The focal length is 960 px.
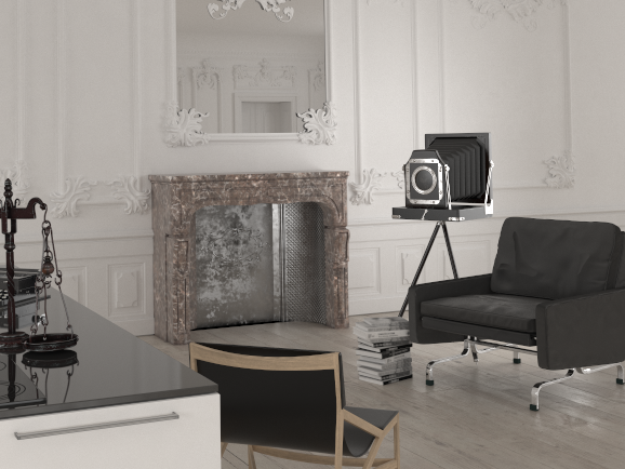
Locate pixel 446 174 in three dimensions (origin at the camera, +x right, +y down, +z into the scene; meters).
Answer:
(0.88, -0.40, 6.46)

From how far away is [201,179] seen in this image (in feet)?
23.1

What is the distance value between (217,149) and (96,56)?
1228 mm

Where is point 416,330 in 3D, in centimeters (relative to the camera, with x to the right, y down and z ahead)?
(62, 57, 597)

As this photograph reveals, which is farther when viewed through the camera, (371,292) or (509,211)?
(509,211)

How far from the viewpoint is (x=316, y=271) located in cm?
793

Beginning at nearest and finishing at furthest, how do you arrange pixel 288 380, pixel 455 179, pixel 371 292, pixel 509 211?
pixel 288 380, pixel 455 179, pixel 371 292, pixel 509 211

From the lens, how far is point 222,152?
7.63 metres

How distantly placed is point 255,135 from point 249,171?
0.97 feet

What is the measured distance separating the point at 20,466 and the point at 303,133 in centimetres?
599

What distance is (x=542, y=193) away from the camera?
9185mm

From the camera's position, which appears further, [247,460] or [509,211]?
[509,211]

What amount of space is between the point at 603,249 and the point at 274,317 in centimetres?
305

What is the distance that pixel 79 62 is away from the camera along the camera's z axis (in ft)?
23.0

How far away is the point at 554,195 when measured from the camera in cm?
925

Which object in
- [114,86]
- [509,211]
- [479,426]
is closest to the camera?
[479,426]

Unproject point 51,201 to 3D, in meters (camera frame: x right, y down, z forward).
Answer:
(-1.94, -0.24, 7.02)

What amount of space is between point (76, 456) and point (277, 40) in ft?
19.6

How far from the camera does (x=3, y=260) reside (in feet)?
22.5

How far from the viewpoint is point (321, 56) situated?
7994mm

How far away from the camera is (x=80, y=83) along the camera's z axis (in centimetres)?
704

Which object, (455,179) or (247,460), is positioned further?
(455,179)

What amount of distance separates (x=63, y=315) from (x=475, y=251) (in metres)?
6.03
